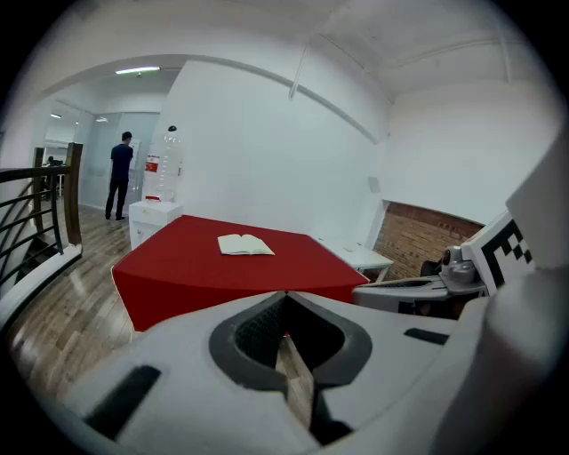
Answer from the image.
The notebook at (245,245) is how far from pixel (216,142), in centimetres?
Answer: approx. 85.7 cm
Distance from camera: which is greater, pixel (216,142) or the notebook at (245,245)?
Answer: pixel (216,142)
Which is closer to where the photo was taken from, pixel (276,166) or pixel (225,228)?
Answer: pixel (225,228)
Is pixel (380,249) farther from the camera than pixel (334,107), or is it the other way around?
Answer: pixel (380,249)
